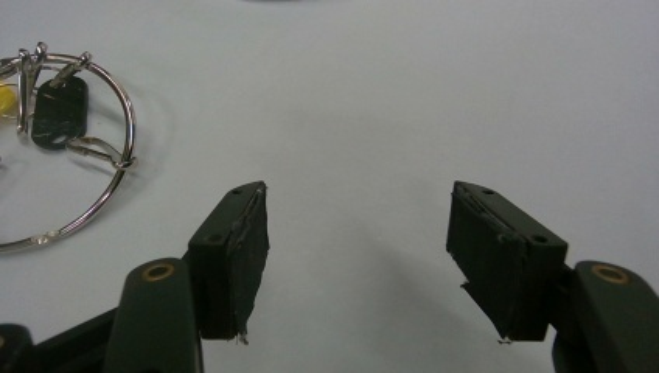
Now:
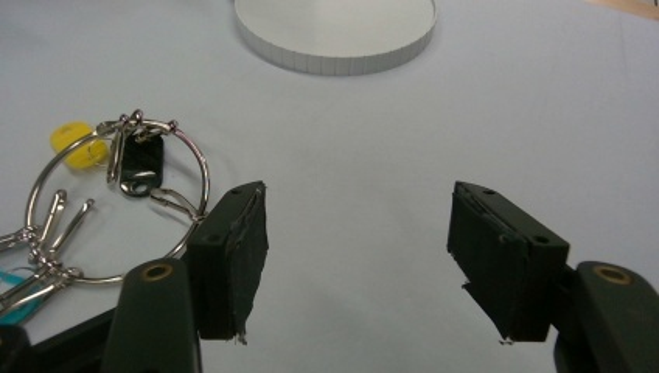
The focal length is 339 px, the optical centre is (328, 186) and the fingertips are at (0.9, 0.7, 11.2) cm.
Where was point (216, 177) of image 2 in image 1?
[148, 121]
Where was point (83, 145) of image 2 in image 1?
out of view
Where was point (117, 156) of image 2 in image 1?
[21, 103]
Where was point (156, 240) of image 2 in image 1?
[78, 194]
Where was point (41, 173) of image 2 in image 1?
out of view
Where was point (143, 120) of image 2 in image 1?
[48, 55]
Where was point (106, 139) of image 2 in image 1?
[10, 84]
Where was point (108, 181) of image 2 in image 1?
[18, 134]
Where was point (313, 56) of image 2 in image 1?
out of view
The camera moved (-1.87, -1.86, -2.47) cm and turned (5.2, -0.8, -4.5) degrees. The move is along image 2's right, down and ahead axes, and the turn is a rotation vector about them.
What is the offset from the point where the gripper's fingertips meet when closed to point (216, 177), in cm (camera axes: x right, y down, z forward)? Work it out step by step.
Same point in image 1: (148, 121)
Lens distortion: small
Corrected for the turn = (148, 121) rotated by (-5.2, 0.8, 4.5) degrees = (161, 139)
Shift in x = 161 - 216 = -55 px
Pixels from centre = 161 - 328 = -167 px
Depth = (focal length * move right - pixels from centre * move ahead) / shift = (339 * (-1.87) - (-167) * (-2.47)) / (-55) = (-633.93 - 412.49) / (-55) = -1046.42 / (-55) = 19.0 cm
Right of the camera = (x - centre x) * depth / focal length = (216 - 328) * 19.0 / 339 = -6.3 cm
Down from the camera = (y - centre y) * depth / focal length = (177 - 186) * 19.0 / 339 = -0.5 cm
From the fingertips = (right, down, depth) - fingertips = (-6.3, -0.5, 19.0) - (0.9, 0.7, 11.2) = (-7.2, -1.2, 7.8) cm
Between the fingers? no
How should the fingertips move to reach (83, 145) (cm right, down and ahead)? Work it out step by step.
Same point in image 1: out of view, so can't triangulate
Depth by eye ~ 18.0 cm
Right of the camera ~ -13.2 cm
Down from the camera ~ -2.2 cm
From the fingertips = (right, down, depth) - fingertips = (-13.2, -2.2, 18.0) - (0.9, 0.7, 11.2) = (-14.1, -2.9, 6.8) cm
Between the fingers? no
